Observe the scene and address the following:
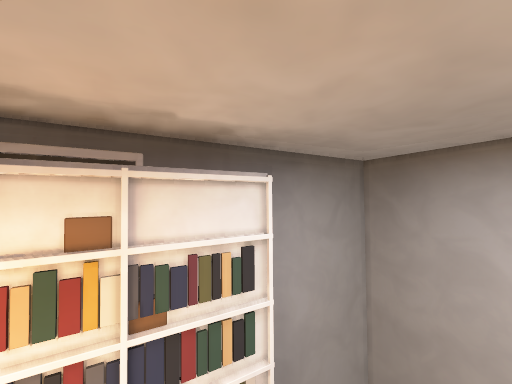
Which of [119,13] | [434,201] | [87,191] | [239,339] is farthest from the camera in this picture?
[434,201]

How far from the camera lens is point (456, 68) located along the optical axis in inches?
30.08

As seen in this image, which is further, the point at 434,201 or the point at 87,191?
the point at 434,201

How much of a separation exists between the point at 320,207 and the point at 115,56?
6.591ft

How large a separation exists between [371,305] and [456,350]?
75.5 cm

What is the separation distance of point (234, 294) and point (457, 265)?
1.877 metres

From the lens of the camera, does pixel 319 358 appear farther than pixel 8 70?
Yes

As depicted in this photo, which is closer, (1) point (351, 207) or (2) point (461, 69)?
(2) point (461, 69)

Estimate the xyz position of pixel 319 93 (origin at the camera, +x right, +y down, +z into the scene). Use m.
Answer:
(0.257, -0.398, 0.938)

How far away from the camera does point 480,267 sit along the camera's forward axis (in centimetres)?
180.5

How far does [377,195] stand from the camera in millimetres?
2526

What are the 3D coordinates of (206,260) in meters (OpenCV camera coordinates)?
(-0.283, 0.392, 1.327)

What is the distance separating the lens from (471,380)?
72.72 inches

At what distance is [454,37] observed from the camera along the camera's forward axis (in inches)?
24.20

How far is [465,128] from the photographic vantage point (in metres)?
1.441

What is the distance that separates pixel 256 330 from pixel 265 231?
0.638 metres

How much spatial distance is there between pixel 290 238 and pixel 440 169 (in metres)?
1.445

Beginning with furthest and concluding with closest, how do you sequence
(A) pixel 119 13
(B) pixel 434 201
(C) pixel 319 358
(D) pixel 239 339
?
(C) pixel 319 358 → (B) pixel 434 201 → (D) pixel 239 339 → (A) pixel 119 13

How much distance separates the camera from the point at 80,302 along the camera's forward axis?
1.031 m

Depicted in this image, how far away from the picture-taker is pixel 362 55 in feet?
2.262

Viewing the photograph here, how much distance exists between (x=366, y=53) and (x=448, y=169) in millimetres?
1869

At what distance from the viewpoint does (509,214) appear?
1673 millimetres

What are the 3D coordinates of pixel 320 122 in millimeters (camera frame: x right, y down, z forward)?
(362, -390, 1301)
